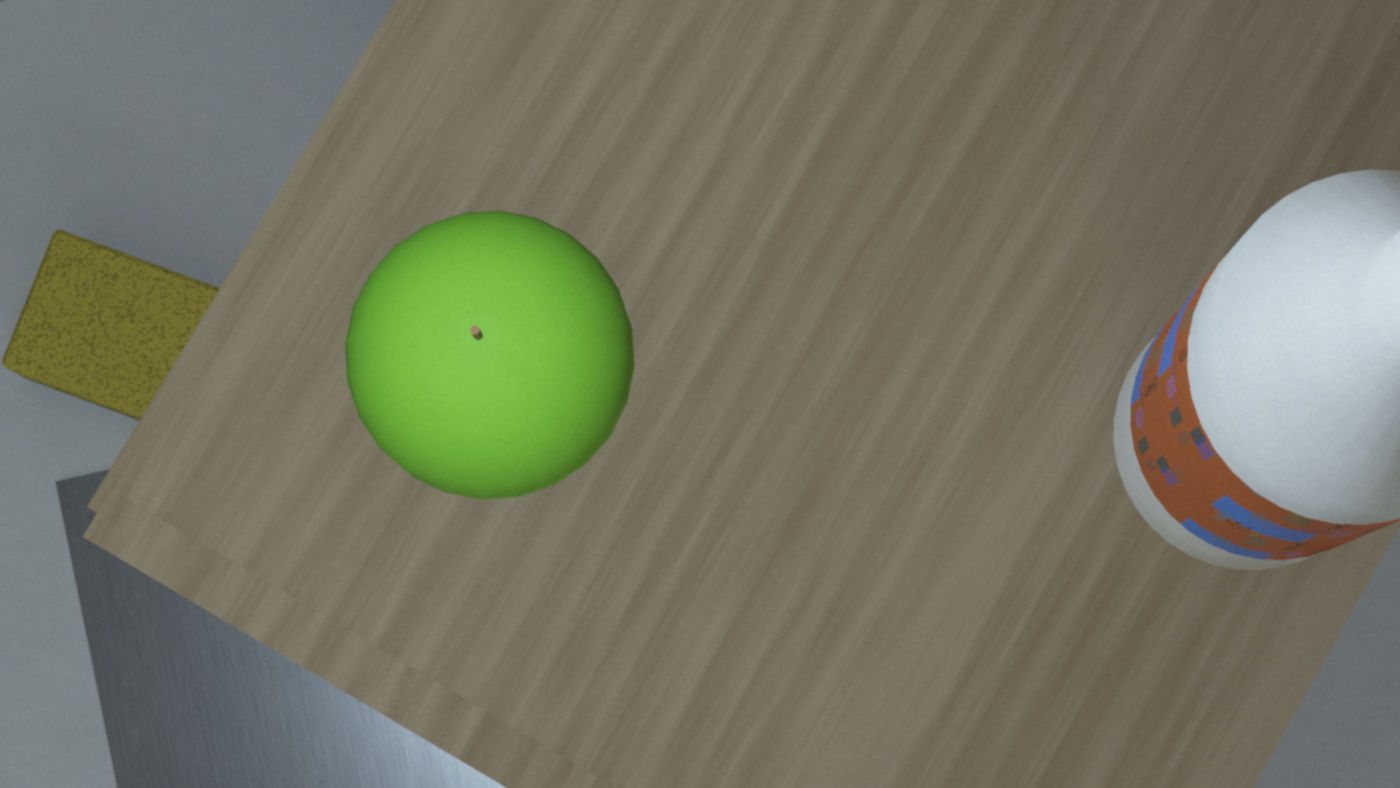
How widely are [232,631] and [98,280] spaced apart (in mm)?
162

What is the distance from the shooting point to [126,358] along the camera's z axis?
1298mm

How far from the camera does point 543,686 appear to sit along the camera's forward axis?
2.789 feet

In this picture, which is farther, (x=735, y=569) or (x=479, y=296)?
(x=735, y=569)

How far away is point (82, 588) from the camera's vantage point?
1322 mm

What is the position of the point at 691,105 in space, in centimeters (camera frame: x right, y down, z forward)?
(-0.2, -8.2, 87.0)

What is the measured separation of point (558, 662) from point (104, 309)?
1.677 feet

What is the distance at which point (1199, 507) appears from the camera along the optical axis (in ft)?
2.531

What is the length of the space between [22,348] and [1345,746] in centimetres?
59.0

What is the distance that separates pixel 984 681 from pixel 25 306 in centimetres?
59.7

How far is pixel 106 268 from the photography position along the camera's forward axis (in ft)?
4.277

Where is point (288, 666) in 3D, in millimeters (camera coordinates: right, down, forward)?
(-178, 118, 1316)

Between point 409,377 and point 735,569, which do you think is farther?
point 735,569

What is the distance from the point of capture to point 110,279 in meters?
1.303

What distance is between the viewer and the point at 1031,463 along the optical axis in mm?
855

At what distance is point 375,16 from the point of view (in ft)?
4.439

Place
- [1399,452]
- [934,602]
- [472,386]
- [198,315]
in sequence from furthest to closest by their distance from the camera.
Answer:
1. [198,315]
2. [934,602]
3. [472,386]
4. [1399,452]

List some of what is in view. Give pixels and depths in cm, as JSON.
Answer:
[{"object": "sponge", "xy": [104, 324], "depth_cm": 130.1}]
